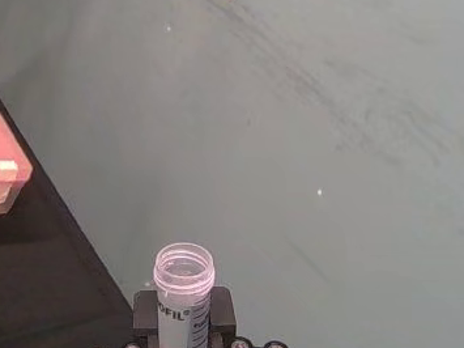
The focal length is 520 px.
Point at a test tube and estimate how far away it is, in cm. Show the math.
Pixel: (182, 310)
Endpoints: (158, 327), (208, 327)
Span in the image = 208 - 158 = 50 px
Physical span ~ 1.4 cm
Depth = focal length * physical span / span in the image = 520 * 1.4 / 50 = 14.6 cm
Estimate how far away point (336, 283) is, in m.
0.675
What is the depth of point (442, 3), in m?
0.602
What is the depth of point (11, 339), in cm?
35.8
